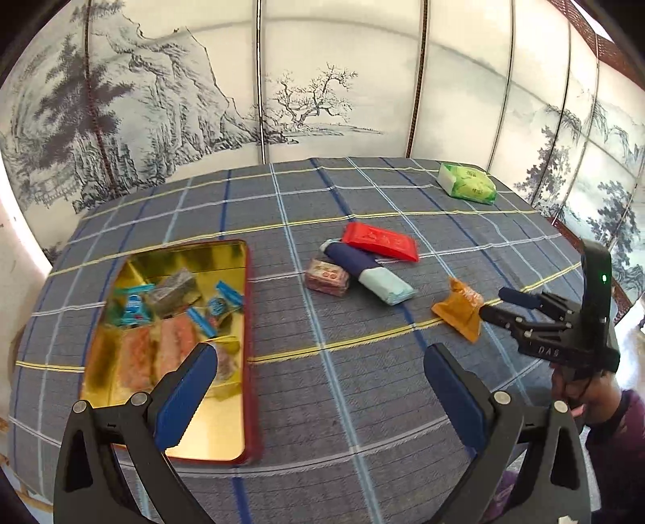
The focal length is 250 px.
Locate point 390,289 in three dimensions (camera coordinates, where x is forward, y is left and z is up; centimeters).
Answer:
(25.5, -7.3, -1.6)

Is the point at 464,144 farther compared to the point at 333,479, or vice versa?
the point at 464,144

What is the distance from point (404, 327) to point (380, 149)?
0.681 metres

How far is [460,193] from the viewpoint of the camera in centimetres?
47.8

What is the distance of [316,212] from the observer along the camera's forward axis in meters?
0.414

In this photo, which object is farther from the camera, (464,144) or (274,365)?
(464,144)

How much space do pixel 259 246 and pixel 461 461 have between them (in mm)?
362

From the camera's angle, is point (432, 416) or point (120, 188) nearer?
point (432, 416)

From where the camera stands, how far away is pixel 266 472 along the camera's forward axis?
15.4 centimetres

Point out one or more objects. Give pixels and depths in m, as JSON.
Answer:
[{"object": "red toffee tin", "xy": [228, 418], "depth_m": 0.186}, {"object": "grey packet", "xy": [172, 289], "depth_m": 0.239}, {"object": "small pink-brown block", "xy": [327, 278], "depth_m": 0.276}]

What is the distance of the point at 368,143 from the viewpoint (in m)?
0.713

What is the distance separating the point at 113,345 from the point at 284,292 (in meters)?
0.224

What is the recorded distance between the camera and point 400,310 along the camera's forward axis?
27.6cm

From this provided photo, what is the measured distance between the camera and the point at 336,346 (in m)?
0.244

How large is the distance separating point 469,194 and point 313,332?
18.88 inches

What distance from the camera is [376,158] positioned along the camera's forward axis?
0.632 m

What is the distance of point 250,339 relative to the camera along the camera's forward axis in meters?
0.213

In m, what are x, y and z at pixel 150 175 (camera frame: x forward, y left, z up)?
(0.574, 0.514, 0.295)
